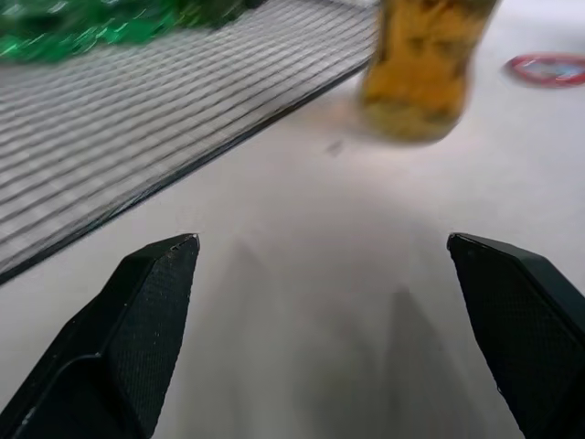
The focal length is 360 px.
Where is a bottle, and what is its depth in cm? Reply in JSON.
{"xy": [426, 65], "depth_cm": 16.4}
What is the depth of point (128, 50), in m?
0.277
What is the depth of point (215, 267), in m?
0.126
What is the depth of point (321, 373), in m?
0.100
